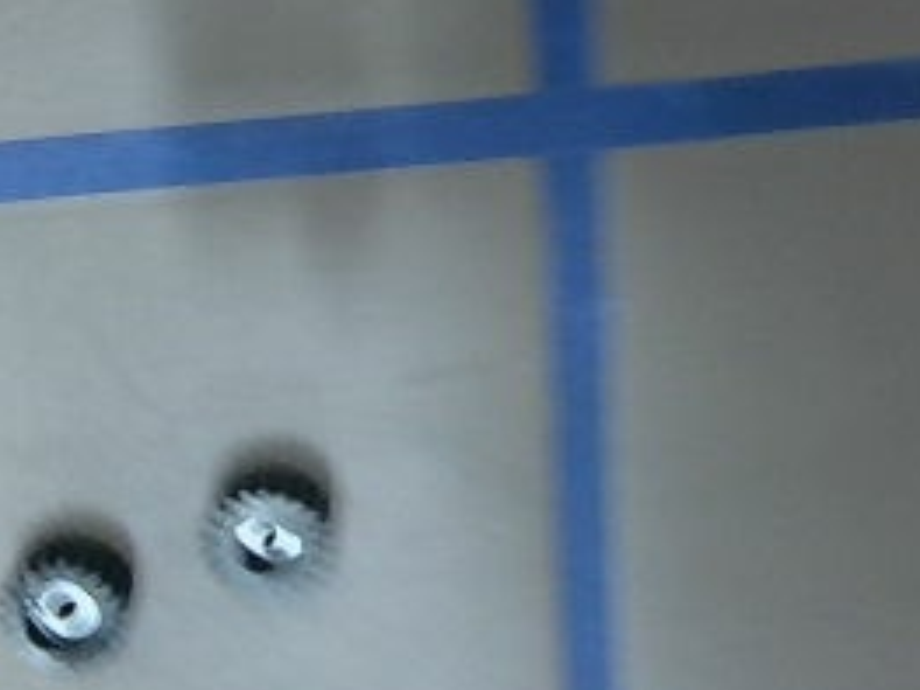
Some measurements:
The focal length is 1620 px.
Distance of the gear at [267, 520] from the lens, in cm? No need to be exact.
27cm
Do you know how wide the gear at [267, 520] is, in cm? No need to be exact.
2cm
